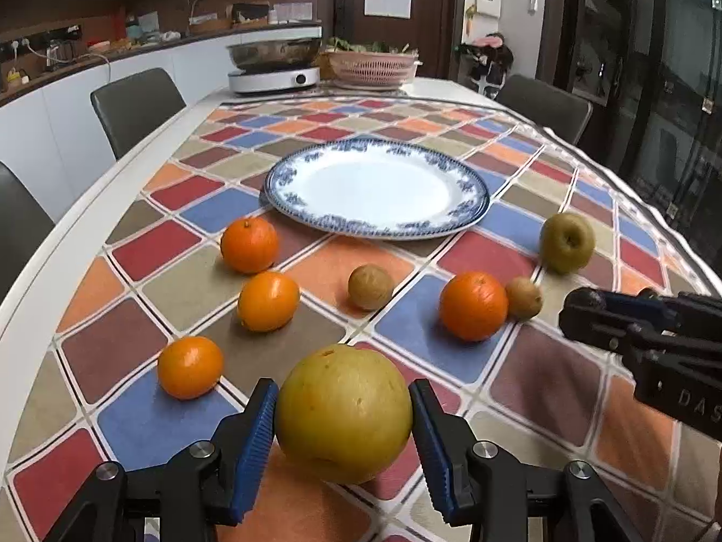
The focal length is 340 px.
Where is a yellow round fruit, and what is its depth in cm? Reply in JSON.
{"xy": [345, 411], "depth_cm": 9.2}
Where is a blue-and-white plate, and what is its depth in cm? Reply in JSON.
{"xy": [366, 187], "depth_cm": 31.2}
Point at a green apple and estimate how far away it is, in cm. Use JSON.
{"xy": [565, 234], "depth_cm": 21.1}
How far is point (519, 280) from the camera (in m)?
0.191
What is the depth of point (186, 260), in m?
0.239
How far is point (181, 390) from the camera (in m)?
0.143
